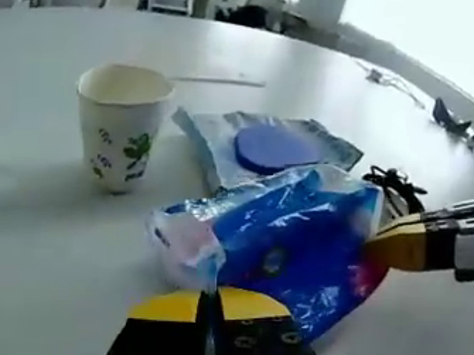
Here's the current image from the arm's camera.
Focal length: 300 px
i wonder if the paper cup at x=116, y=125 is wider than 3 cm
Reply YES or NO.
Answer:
YES
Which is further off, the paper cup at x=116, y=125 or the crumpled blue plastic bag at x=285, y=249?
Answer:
paper cup
